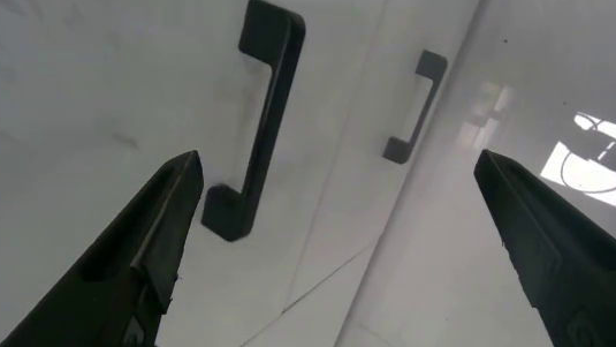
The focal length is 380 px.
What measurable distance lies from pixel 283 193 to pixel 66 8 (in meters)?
0.167

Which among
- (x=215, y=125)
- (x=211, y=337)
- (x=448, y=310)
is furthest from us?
(x=448, y=310)

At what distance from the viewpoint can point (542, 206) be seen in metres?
0.095

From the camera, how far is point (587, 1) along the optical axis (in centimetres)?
44.2

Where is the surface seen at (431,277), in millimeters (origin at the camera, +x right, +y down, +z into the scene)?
(192, 163, 584)

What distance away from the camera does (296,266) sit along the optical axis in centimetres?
32.4

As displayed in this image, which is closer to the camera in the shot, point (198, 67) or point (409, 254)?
point (198, 67)

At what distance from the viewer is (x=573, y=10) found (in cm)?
45.0

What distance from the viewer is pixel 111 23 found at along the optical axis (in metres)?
0.126

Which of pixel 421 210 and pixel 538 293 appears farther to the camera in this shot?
pixel 421 210

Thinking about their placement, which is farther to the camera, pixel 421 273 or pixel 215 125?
pixel 421 273

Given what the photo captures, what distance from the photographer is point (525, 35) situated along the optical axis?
0.482 m

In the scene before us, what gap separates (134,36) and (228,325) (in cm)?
21.5

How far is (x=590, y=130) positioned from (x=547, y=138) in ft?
0.150

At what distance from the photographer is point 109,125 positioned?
5.57 inches

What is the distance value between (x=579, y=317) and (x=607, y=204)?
480 mm

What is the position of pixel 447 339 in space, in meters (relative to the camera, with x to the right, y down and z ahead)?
(0.217, 0.260, 0.577)

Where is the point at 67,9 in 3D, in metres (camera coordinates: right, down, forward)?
(-0.074, -0.050, 0.116)

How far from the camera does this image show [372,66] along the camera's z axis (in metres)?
0.284

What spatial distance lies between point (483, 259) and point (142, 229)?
546 mm

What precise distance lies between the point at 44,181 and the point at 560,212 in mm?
161

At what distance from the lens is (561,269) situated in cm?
8.2

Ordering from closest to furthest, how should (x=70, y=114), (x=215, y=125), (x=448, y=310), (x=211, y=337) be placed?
(x=70, y=114) < (x=215, y=125) < (x=211, y=337) < (x=448, y=310)
